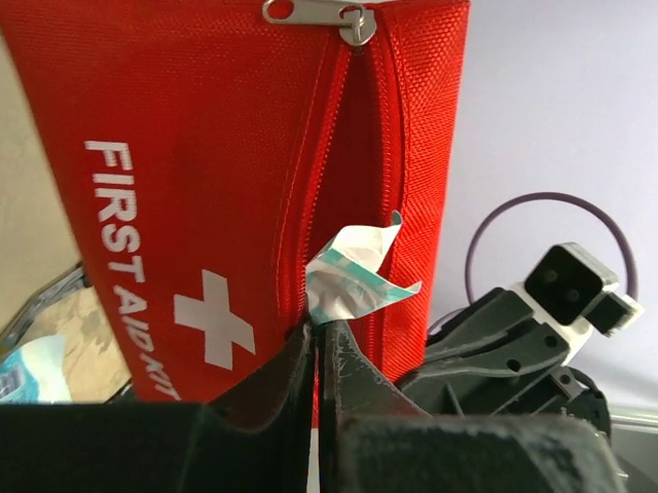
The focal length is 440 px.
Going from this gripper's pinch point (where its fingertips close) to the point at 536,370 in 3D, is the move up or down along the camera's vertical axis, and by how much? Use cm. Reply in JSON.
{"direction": "down", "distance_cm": 4.2}

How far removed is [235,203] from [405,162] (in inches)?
2.04

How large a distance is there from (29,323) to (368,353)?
0.303 m

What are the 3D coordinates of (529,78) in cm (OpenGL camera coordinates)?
(29.9, 24.9, -64.1)

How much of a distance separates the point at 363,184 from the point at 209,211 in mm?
50

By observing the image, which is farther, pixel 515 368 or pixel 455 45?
pixel 515 368

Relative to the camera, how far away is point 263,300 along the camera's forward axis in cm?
14.4

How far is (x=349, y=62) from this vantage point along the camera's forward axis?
0.110 m

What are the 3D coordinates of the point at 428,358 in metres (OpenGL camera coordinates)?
(0.047, -0.053, -0.205)

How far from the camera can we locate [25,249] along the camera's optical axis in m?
0.340

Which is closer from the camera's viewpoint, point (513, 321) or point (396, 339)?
point (396, 339)

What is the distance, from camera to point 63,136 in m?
0.144

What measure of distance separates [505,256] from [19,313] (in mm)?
674

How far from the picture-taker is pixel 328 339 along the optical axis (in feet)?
0.398

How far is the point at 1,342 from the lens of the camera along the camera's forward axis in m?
0.324

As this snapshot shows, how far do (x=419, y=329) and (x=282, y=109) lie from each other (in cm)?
10.0

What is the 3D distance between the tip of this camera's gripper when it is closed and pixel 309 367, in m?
0.035

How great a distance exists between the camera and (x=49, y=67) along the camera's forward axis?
134 mm

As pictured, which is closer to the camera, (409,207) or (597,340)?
(409,207)

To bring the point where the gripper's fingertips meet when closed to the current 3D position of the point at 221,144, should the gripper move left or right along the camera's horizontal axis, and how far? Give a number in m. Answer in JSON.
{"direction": "left", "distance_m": 0.030}

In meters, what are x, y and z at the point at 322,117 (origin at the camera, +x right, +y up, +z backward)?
(-0.002, 0.033, -0.115)

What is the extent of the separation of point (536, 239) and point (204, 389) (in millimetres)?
674

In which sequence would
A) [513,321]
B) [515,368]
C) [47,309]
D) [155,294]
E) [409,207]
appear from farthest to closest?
[47,309], [513,321], [515,368], [155,294], [409,207]

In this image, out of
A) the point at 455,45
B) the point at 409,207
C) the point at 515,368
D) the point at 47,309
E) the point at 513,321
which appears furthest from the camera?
the point at 47,309

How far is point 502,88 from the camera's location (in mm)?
656

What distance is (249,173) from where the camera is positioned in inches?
5.06

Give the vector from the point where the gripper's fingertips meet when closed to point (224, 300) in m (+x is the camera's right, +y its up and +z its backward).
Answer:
(-0.035, 0.008, -0.008)
